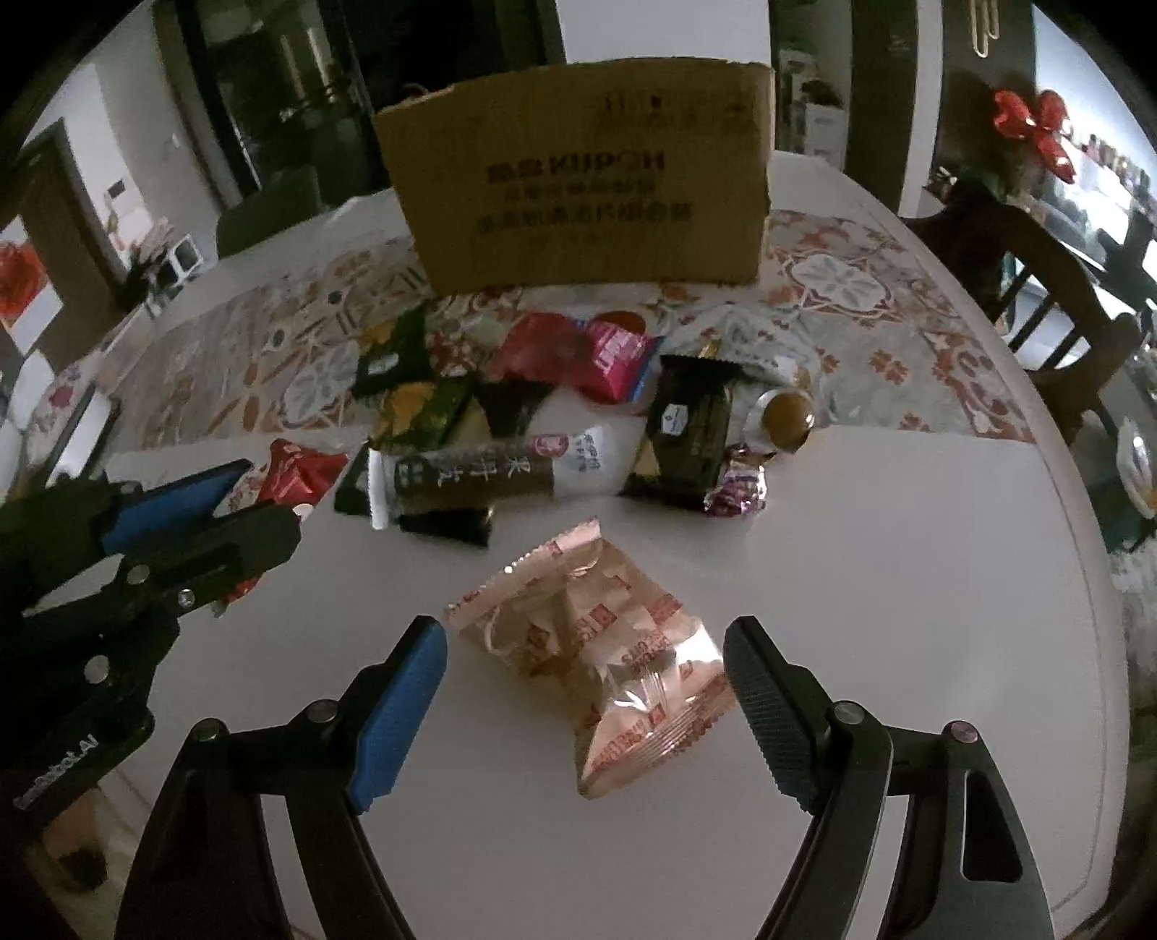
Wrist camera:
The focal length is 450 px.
Prompt: Counting pixel rows from the top of the image, which of the pale pink packet near (572, 614) or the black packet near (680, 455) has the lower row index?
Response: the black packet

Prompt: If this image were a map with north pointing up, which of the pale pink packet near (572, 614) or the black packet near (680, 455) would lie further north?
Response: the black packet

